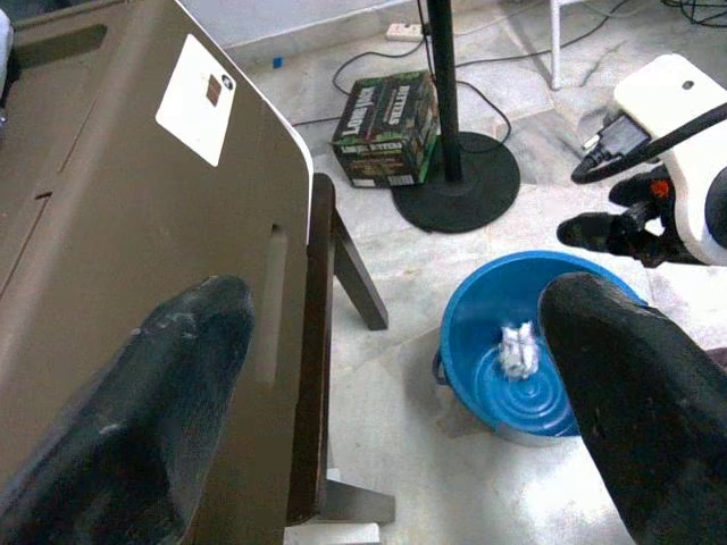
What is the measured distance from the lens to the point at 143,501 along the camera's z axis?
6.1 cm

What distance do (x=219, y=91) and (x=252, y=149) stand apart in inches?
1.91

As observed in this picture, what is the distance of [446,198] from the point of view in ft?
3.351

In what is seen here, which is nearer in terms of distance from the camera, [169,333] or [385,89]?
[169,333]

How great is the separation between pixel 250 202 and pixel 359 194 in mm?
768

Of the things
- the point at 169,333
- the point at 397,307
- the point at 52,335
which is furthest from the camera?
the point at 397,307

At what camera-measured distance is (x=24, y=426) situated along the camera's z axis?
0.187 metres

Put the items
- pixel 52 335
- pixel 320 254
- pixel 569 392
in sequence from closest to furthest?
pixel 569 392, pixel 52 335, pixel 320 254

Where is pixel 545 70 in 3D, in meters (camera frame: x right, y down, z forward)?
(0.460, -0.516, 1.166)

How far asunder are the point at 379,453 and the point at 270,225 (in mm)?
585

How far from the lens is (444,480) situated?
0.781 m

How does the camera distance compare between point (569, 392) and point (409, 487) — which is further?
point (409, 487)

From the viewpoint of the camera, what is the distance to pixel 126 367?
64 mm

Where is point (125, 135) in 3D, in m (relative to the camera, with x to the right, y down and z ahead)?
(-0.138, -0.080, 0.267)

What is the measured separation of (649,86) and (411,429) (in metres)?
0.708

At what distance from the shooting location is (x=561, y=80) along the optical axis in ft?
3.736

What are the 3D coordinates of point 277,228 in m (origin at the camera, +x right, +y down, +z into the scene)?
(-0.072, -0.037, 0.384)

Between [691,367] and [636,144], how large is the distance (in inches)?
7.98

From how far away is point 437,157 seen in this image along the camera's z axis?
1.083 metres

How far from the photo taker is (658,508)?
0.065 meters

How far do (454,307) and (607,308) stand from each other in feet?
1.906

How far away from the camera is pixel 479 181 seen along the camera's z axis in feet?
3.353
